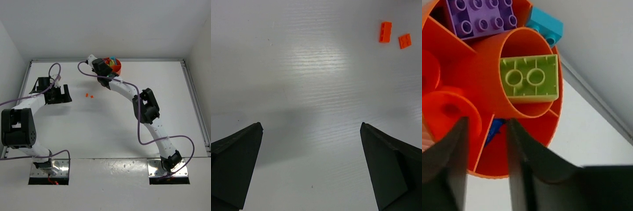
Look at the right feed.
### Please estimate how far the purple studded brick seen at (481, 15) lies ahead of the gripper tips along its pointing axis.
about 80 mm

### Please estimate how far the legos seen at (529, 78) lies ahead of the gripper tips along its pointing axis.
about 45 mm

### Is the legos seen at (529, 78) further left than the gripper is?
no

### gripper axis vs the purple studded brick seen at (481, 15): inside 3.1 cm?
yes

